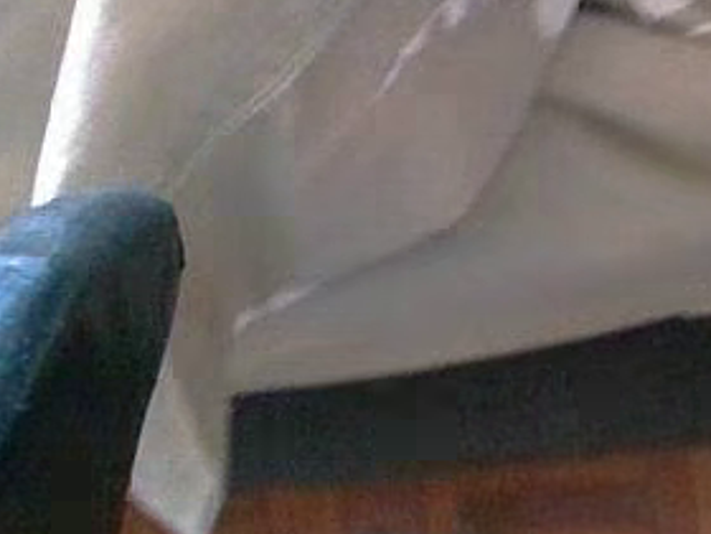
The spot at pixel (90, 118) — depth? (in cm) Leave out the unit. 18.8
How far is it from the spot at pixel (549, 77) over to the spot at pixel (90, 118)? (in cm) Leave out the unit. 11.7
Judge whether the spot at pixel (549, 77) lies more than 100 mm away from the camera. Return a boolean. true
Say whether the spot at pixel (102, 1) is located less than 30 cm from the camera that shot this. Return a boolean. true
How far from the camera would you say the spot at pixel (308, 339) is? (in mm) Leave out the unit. 286
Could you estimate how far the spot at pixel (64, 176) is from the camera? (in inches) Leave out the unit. 7.6
